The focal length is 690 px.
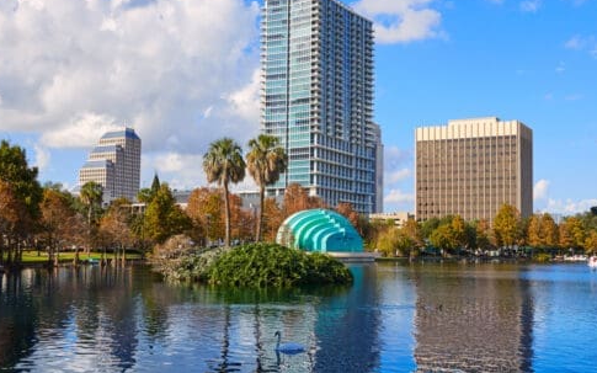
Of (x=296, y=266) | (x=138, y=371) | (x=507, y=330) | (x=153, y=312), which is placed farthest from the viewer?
(x=296, y=266)

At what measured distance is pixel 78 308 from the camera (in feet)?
102

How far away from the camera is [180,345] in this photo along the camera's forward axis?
67.7 feet

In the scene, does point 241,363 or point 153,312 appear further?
point 153,312

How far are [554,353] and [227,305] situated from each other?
16163 millimetres

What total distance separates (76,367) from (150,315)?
11.0 meters

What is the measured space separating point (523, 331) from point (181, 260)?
31.0 meters

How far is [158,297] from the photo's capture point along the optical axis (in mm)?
36915

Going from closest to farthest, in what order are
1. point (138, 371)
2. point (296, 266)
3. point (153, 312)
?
point (138, 371), point (153, 312), point (296, 266)

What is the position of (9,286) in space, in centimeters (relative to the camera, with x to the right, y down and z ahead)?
(-1866, 645, 4463)

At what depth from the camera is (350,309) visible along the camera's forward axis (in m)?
31.4

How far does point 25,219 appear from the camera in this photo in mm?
68262

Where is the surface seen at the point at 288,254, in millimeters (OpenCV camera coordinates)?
(-658, 4528, 46152)

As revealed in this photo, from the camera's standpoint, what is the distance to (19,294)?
38.0m

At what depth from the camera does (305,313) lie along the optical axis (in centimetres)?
2933

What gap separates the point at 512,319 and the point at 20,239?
5971 centimetres

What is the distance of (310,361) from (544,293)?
2939 centimetres

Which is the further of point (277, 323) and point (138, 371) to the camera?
point (277, 323)

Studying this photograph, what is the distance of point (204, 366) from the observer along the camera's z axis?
17432mm

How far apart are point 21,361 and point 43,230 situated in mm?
61058

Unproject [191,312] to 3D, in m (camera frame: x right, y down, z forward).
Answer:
(-4.58, 5.38, 29.52)

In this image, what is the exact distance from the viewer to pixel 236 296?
3772 centimetres

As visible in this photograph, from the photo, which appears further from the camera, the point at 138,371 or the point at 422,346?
the point at 422,346
